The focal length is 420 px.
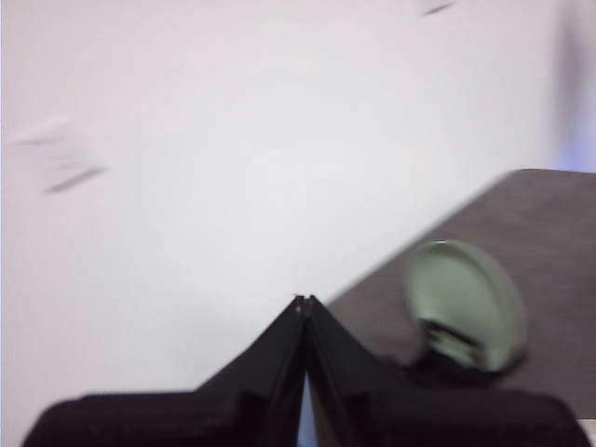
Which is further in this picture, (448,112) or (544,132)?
(544,132)

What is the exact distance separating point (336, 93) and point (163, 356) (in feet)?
2.064

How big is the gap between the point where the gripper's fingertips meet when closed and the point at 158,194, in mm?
690

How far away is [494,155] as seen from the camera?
1.123 m

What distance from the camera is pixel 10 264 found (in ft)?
2.263

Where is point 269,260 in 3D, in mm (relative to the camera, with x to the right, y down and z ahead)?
(-74, 76, 883)

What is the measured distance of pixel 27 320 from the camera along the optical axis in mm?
711

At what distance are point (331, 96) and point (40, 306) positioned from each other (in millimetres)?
663

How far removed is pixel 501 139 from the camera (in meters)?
1.121

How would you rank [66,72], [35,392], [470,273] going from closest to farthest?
[470,273]
[66,72]
[35,392]

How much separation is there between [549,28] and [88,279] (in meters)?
1.267

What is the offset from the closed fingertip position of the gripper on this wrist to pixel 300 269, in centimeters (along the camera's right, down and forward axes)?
(-1.0, 7.3, 78.9)

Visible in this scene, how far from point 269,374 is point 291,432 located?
0.023 meters

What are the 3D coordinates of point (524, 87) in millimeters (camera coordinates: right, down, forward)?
(583, -364, 1128)

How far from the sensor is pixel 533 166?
1.200 m

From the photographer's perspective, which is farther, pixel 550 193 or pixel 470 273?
pixel 550 193

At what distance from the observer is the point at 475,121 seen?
3.503 ft

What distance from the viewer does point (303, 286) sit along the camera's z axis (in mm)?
935

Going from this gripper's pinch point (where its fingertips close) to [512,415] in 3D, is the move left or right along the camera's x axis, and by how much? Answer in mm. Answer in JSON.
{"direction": "right", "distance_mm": 26}

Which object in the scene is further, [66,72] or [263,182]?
[263,182]

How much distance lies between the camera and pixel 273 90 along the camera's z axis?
2.702ft

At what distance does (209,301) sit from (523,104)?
95.4 centimetres

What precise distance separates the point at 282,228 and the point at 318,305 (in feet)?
2.499

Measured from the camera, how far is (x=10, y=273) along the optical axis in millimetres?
692

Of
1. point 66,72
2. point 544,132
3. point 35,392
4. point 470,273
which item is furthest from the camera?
point 544,132

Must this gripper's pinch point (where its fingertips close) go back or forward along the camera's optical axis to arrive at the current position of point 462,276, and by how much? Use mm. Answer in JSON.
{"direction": "forward", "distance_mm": 514}

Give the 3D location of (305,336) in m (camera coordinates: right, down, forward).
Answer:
(0.000, 0.029, 0.110)
